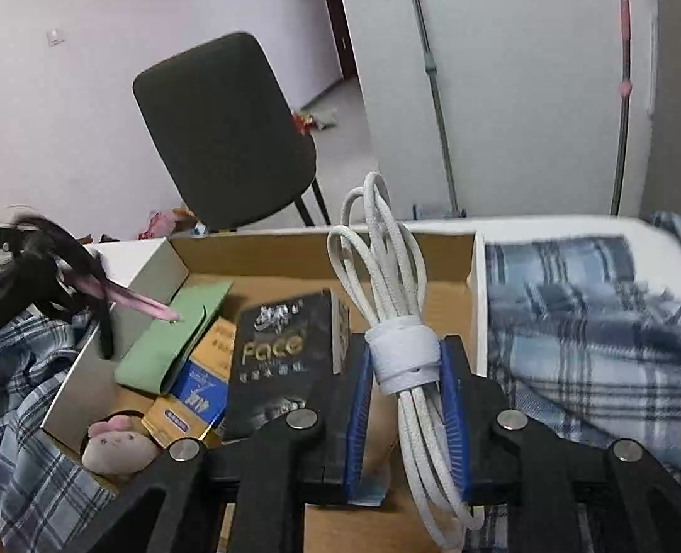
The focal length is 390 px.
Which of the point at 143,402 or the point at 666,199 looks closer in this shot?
the point at 143,402

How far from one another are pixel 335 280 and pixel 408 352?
0.511ft

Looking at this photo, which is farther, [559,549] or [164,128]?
[164,128]

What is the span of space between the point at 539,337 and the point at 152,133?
3.388ft

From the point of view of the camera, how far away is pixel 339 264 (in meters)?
0.15

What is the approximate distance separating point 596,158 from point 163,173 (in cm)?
206.5

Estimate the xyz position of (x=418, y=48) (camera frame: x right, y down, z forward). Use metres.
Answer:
(0.218, -0.692, 1.013)

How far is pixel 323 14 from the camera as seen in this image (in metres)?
3.28

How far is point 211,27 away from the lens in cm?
205.3

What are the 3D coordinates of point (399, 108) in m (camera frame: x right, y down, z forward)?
(0.185, -0.550, 1.174)

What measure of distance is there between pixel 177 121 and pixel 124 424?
871 millimetres

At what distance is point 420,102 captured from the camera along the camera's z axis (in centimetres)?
113.1

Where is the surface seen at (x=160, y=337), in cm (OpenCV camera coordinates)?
(-12.5, 4.3, 24.6)

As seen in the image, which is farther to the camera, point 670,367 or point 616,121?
point 616,121

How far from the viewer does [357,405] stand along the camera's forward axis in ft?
0.29

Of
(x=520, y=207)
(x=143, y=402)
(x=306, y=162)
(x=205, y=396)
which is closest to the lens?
(x=205, y=396)

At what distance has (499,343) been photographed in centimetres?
19.5

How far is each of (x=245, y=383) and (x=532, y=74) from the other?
117.1 cm

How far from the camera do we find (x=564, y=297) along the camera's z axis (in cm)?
20.3

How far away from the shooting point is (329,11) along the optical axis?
10.940ft

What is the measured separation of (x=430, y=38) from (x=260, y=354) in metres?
1.14

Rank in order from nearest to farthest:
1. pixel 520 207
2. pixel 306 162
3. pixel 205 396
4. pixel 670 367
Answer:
pixel 670 367
pixel 205 396
pixel 306 162
pixel 520 207

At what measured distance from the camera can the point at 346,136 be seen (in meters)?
2.58
